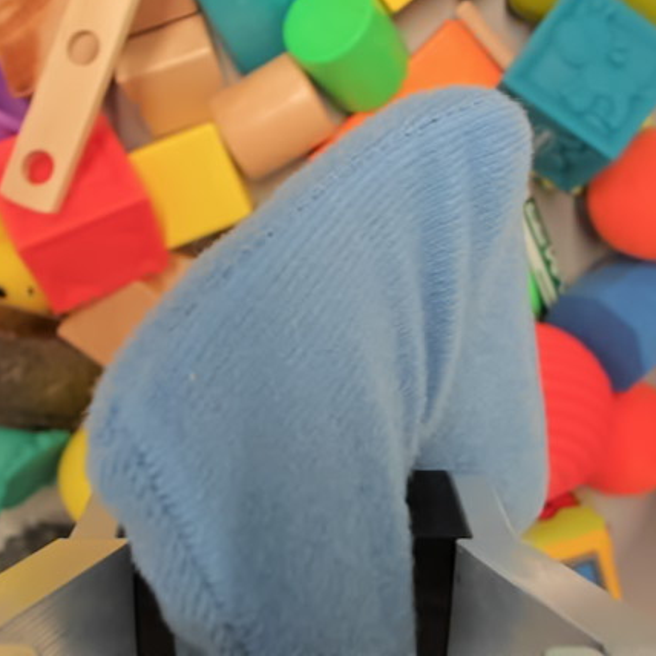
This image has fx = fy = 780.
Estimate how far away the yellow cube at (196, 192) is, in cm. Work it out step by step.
True span ≈ 4.6 cm
Edge pixels: (172, 136), (213, 231)
Apparent span = √((213 - 172)² + (231 - 136)²) = 103 px
Depth = focal length × true span / apparent span = 780 × 4.6 / 103 = 34.8 cm
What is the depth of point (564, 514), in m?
0.379
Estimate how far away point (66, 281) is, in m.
0.332
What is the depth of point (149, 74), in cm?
34.9
